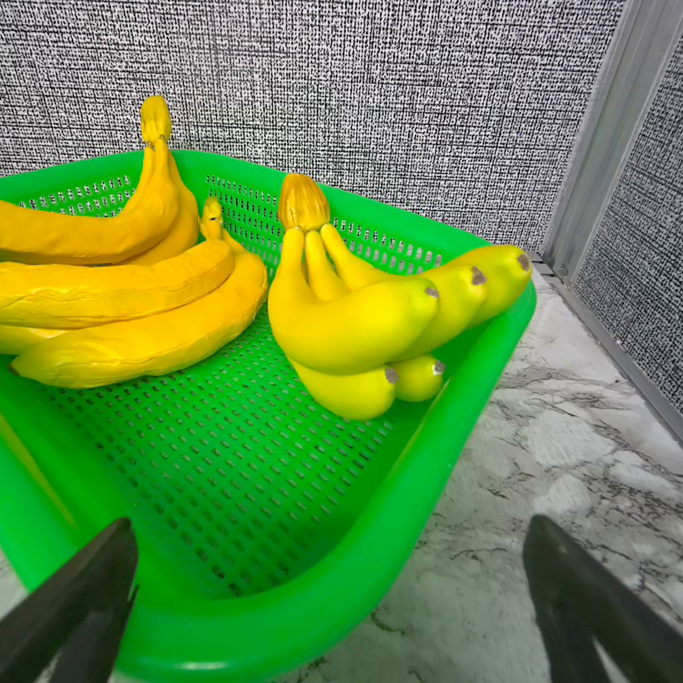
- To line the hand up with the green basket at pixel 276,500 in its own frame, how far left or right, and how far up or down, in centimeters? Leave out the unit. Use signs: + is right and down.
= -3.1, 8.8
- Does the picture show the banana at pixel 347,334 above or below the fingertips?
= above
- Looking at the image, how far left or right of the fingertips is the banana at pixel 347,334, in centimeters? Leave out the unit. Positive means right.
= 0.6
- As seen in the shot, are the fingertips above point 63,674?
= yes
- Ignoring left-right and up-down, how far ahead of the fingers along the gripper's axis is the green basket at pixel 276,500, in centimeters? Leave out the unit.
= 8.6
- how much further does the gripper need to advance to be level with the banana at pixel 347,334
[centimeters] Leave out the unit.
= 10.3
